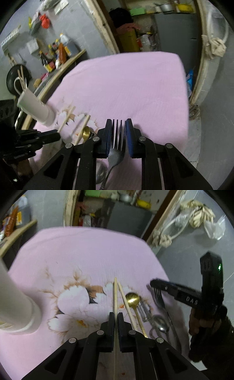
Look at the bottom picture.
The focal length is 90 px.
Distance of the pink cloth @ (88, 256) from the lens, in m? Close to 0.181 meters.
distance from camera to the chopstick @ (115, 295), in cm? Close to 15.0 centimeters.
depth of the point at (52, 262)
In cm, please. About 14.2 centimeters.
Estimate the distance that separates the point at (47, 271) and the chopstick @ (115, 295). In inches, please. It's about 5.4 inches.
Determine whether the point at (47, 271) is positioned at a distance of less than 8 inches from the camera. yes
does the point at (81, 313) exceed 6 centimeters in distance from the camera yes
